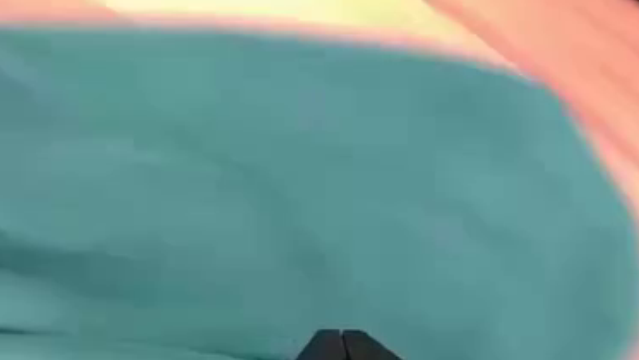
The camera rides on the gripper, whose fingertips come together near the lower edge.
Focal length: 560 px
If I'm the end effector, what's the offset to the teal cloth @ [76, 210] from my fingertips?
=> 3.3 inches to the left, 0.3 inches up, 3.2 inches forward
